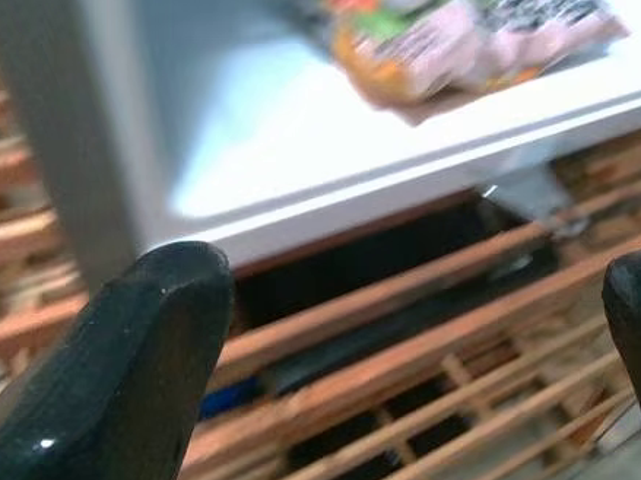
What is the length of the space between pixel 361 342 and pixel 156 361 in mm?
179

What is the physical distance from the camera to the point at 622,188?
0.30 meters

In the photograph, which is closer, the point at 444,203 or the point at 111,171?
the point at 111,171

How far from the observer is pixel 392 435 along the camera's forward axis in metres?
0.38

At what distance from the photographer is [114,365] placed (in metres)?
0.07

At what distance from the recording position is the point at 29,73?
14.1cm

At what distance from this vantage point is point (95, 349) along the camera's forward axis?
0.07 meters

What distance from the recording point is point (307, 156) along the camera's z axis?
0.24 meters

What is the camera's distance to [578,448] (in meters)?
0.83

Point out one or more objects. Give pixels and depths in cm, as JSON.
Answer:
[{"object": "packet", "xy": [443, 25], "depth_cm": 24.4}]

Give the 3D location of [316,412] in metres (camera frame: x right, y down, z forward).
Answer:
(-0.001, 0.061, 0.214)

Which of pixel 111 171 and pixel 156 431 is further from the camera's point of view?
pixel 111 171

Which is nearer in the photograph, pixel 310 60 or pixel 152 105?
pixel 152 105

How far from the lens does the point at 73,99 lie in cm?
15.1

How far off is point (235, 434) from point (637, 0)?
0.35m

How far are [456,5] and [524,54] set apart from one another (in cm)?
4.3

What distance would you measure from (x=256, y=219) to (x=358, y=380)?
0.07 metres

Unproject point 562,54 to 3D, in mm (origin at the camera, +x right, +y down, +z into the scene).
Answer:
(121, -93, 281)
